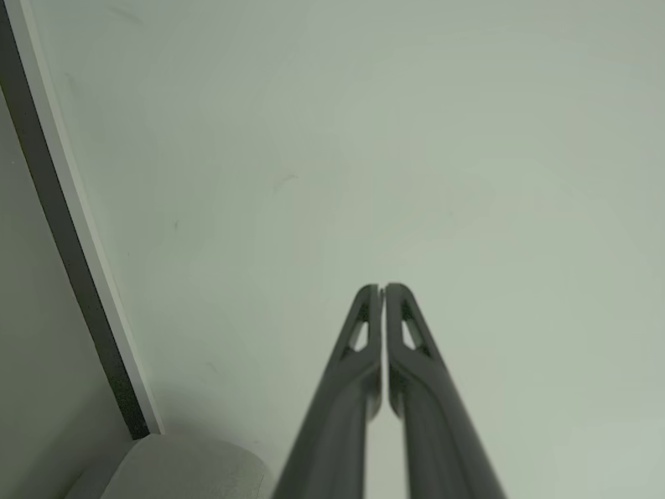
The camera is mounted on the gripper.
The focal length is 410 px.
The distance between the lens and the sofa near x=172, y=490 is 60.5 cm.
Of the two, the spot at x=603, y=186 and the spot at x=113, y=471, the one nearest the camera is the spot at x=603, y=186.
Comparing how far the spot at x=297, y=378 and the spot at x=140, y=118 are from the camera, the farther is the spot at x=297, y=378.
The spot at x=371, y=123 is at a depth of 54.8 cm.
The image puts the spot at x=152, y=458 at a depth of 66.0 cm.
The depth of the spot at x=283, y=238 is 63.3 cm.
